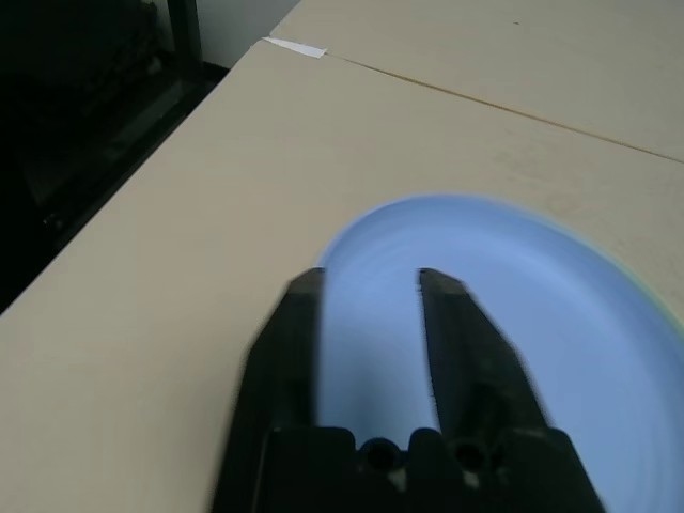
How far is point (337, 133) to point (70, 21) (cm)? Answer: 120.0 cm
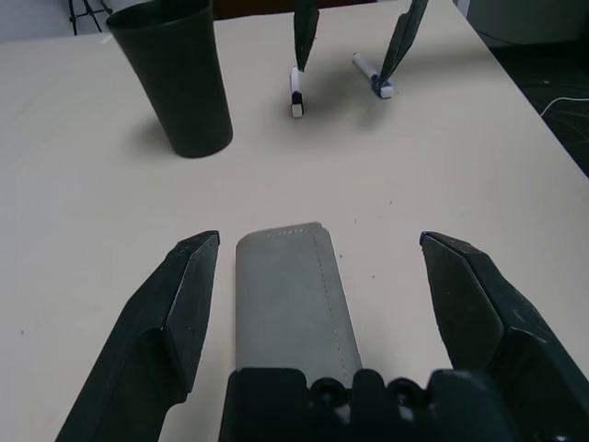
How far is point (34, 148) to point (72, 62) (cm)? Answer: 27.5 cm
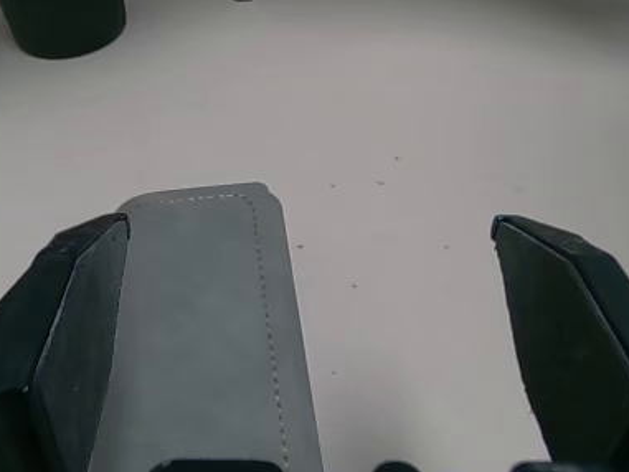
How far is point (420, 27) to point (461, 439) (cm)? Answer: 21.9 cm
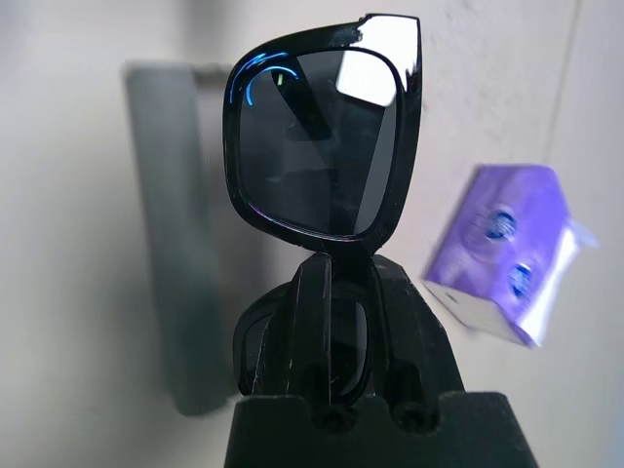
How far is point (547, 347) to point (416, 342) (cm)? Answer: 54.7 cm
